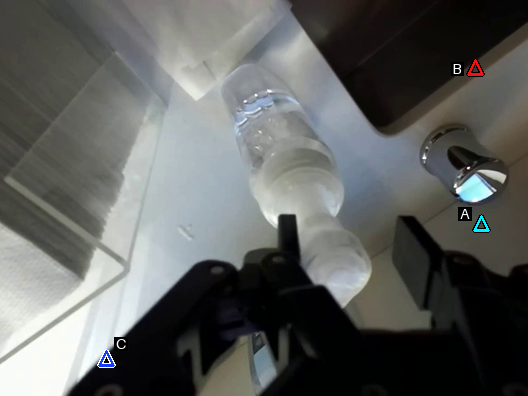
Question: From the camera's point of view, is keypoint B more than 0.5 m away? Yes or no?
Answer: no

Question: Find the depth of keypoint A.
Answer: 0.337 m

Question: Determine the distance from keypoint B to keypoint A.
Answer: 0.129 m

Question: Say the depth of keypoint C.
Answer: 0.085 m

